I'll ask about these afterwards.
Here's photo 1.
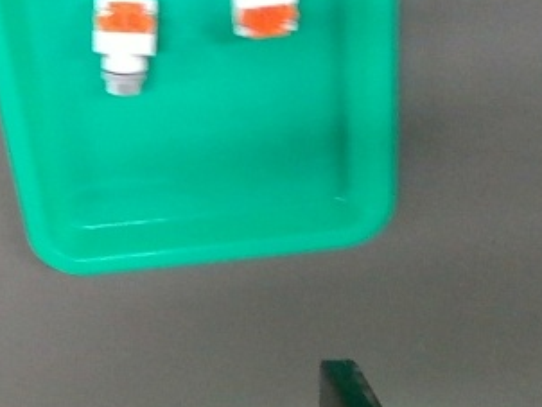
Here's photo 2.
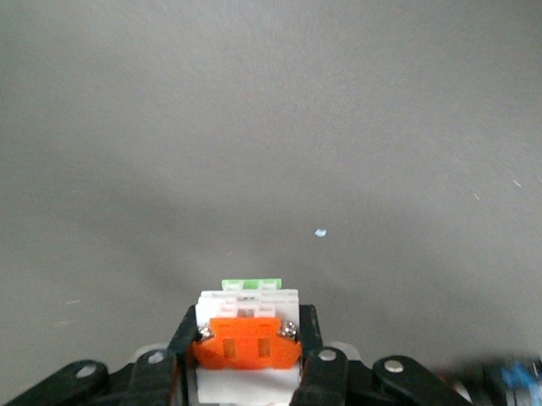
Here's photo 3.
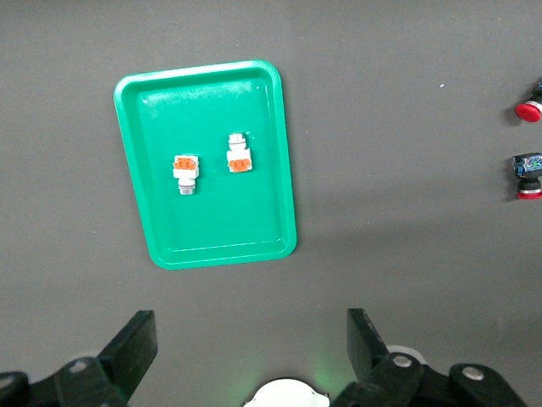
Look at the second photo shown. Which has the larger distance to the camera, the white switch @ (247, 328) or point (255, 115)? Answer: point (255, 115)
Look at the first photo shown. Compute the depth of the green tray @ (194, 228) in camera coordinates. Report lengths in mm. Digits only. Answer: 522
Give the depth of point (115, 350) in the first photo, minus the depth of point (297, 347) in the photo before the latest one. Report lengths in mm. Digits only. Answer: 448
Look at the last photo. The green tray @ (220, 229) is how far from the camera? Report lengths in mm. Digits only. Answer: 598
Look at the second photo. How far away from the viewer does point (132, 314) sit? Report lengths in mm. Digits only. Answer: 279
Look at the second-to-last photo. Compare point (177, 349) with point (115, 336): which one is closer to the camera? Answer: point (177, 349)
